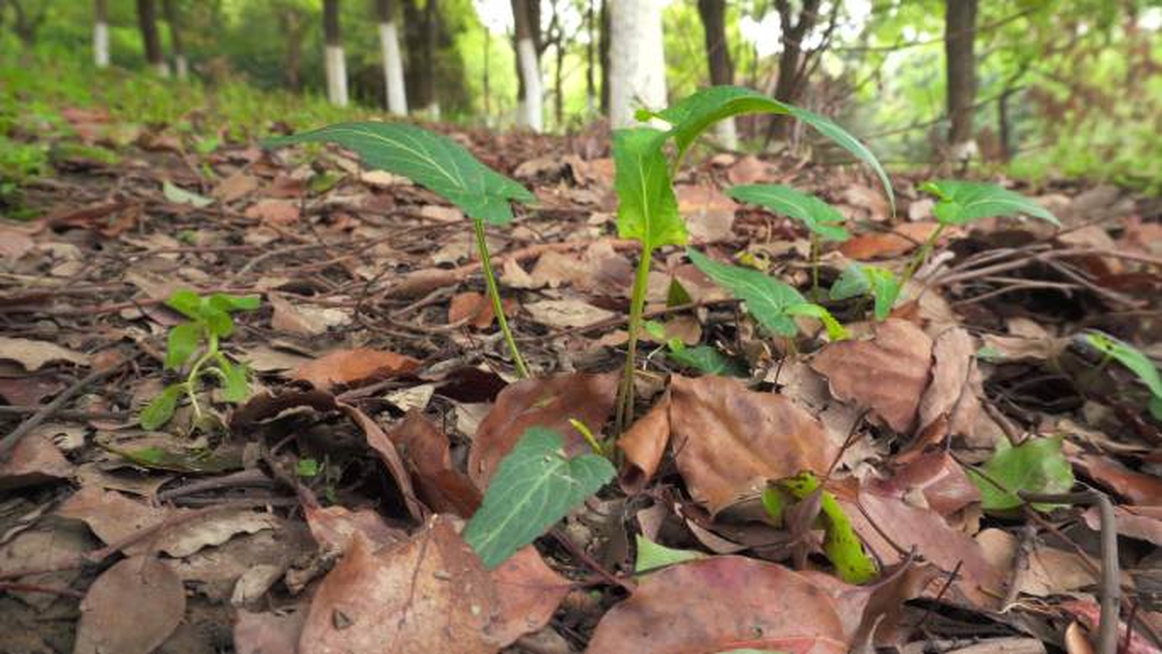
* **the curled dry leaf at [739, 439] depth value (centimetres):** 37
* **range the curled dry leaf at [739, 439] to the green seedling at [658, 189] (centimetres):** 11
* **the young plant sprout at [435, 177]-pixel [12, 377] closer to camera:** young plant sprout at [435, 177]
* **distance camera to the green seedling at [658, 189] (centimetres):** 34
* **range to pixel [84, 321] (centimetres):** 49
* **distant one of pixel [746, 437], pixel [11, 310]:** pixel [11, 310]
